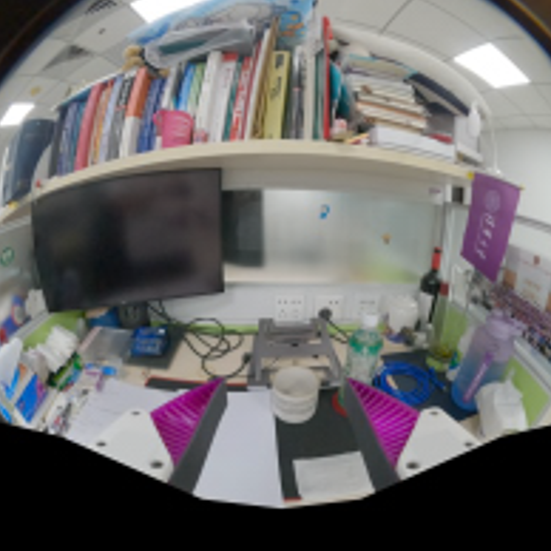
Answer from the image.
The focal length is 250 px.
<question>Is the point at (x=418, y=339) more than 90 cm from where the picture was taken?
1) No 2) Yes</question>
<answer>1) No</answer>
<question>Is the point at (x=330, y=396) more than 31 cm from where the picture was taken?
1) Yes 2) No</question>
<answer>1) Yes</answer>
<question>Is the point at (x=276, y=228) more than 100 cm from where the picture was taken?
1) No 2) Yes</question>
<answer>1) No</answer>
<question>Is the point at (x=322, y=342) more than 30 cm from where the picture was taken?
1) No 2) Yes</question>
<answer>2) Yes</answer>
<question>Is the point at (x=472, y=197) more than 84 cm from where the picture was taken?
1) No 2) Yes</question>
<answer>1) No</answer>
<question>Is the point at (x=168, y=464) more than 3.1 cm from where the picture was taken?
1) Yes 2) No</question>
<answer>1) Yes</answer>
